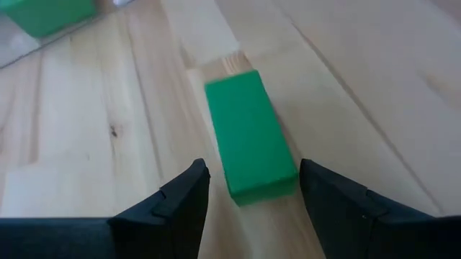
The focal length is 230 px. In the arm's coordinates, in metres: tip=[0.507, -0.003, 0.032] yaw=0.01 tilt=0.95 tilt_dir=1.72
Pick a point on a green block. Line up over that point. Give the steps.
Green block: pixel (258, 164)
Where the gripper would land: (254, 172)
Offset right in the picture ≈ 0.003 m
Offset up in the picture ≈ -0.001 m
Picture right, in the arm's axes = (cos(yaw), sin(yaw)) = (cos(0.01), sin(0.01)) = (1.000, 0.010)
Picture up, in the arm's axes = (-sin(yaw), cos(yaw)) = (-0.010, 1.000)
Move = offset right × picture right + offset up × picture up = 0.003 × (1.000, 0.010) + (-0.001) × (-0.010, 1.000) = (0.003, -0.001) m
Target = tip + move = (0.507, -0.003) + (0.003, -0.001) = (0.510, -0.004) m
Distance to move = √(0.003² + (-0.001)²) = 0.003 m
Lined up to begin with (within 0.02 m)? 0.003 < 0.02, so yes
